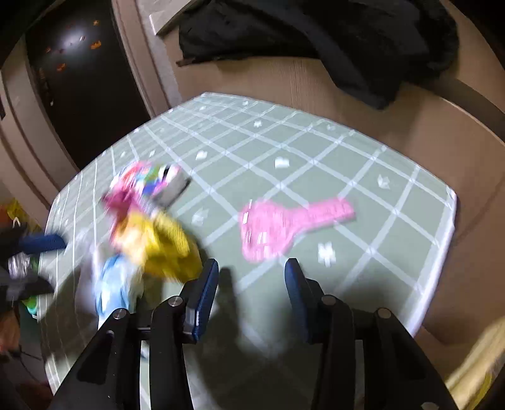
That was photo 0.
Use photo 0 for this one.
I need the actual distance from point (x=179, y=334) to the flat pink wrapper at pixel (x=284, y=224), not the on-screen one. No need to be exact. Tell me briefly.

Just about 11 centimetres.

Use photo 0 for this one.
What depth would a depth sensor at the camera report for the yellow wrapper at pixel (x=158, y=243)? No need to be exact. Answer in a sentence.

The yellow wrapper at pixel (x=158, y=243) sits about 12 centimetres away.

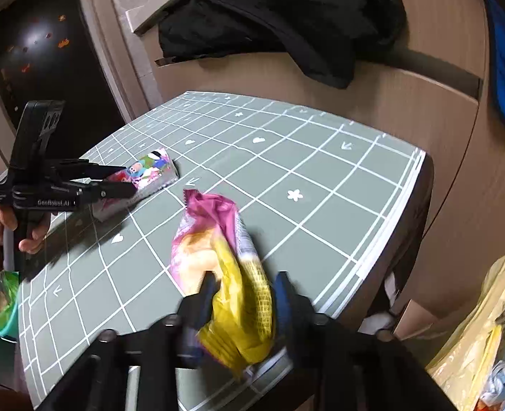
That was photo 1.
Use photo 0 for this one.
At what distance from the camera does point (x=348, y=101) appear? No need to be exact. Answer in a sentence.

It's about 20 centimetres away.

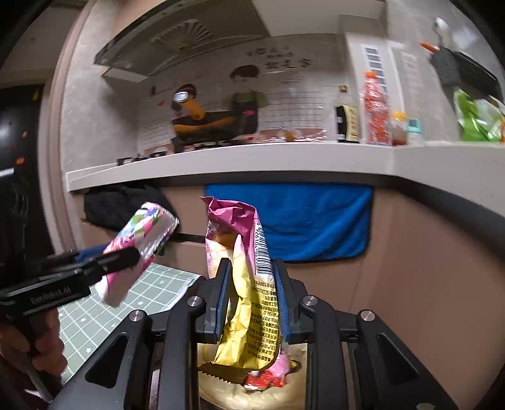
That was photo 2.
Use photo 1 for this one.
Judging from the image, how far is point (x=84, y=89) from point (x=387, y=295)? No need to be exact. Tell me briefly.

~241 centimetres

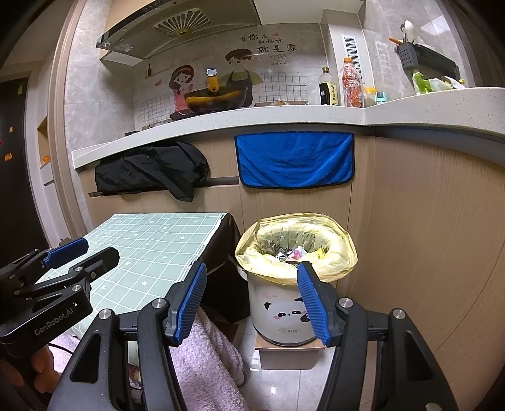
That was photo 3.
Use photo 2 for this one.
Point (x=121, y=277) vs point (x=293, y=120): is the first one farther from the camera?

No.

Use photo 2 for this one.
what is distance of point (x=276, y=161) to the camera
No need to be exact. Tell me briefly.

Approximately 35 centimetres.

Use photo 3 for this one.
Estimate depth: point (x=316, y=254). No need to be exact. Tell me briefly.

Roughly 43 centimetres from the viewpoint.

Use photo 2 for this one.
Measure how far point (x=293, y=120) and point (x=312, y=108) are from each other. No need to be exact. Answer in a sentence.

I'd say 11 centimetres.

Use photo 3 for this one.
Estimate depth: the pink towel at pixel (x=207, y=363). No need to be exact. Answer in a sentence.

It's 25 centimetres away.

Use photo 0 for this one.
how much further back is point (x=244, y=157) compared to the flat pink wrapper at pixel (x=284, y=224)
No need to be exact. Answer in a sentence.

Point (x=244, y=157) is 7 centimetres farther back.

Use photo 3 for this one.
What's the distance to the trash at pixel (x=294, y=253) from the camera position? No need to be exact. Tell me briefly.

Around 50 centimetres.

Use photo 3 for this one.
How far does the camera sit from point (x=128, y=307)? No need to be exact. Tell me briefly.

About 28 centimetres from the camera.

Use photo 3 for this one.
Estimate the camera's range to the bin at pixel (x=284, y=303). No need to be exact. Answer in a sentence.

The bin at pixel (x=284, y=303) sits about 38 centimetres away.

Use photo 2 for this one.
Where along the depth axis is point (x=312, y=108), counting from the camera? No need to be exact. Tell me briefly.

Close to 80 centimetres.

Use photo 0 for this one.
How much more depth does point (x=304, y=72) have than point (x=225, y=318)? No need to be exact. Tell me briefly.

11 centimetres more distance.

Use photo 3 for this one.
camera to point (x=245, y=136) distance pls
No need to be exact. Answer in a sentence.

I'd say 55 centimetres.

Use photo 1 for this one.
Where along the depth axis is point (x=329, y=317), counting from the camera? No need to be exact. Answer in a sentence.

It's roughly 8 centimetres from the lens.

